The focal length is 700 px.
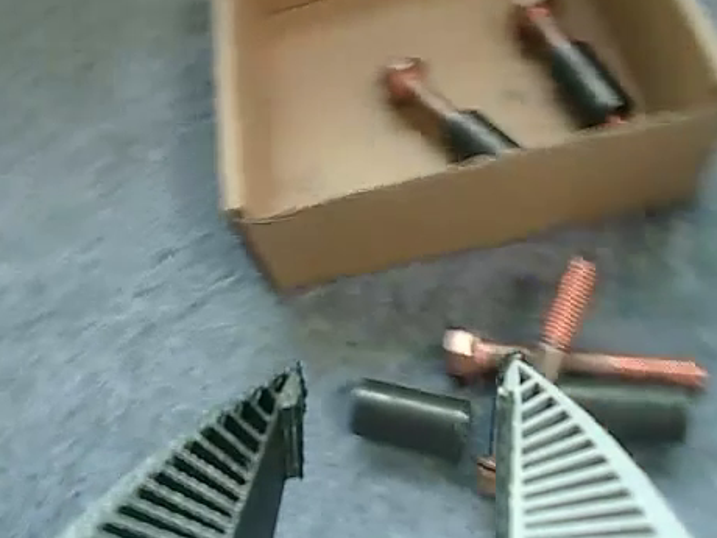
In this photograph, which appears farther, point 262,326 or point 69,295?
point 69,295

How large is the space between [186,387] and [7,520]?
0.071m

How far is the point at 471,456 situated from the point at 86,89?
0.243m

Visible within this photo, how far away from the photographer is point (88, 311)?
0.264 metres

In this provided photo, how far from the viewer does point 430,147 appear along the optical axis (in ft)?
0.873

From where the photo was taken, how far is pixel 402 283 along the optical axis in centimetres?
24.3

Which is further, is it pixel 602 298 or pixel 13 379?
pixel 13 379

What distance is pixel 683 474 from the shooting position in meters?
0.196

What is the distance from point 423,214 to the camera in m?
0.220

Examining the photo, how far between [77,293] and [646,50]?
8.88 inches

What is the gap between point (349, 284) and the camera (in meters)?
0.247

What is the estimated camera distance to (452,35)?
11.56 inches

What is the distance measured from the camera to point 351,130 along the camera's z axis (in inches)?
10.95

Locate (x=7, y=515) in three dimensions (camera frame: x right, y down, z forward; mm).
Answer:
(-116, 81, 230)

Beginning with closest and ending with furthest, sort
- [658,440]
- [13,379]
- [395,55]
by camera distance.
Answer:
1. [658,440]
2. [13,379]
3. [395,55]

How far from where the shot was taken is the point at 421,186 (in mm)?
208

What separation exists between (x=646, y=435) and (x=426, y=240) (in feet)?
0.290

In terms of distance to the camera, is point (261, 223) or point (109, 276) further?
point (109, 276)

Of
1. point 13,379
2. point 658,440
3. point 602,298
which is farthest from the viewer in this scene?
point 13,379

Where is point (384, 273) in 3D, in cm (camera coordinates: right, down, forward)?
(0.9, 0.2, 24.6)

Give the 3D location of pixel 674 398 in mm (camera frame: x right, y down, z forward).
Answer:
(86, 35, 194)

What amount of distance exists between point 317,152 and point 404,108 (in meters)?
0.039

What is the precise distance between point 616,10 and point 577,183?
9.1 cm
